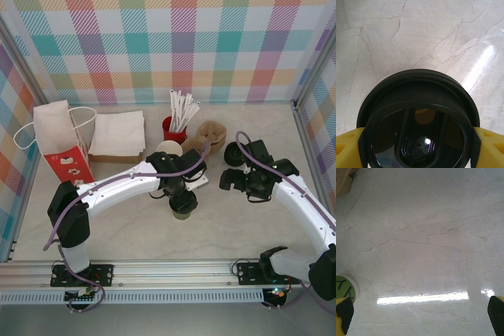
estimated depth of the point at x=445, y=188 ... 8.0 inches
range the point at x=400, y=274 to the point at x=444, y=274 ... 2.9 inches
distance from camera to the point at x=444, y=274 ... 8.7 inches
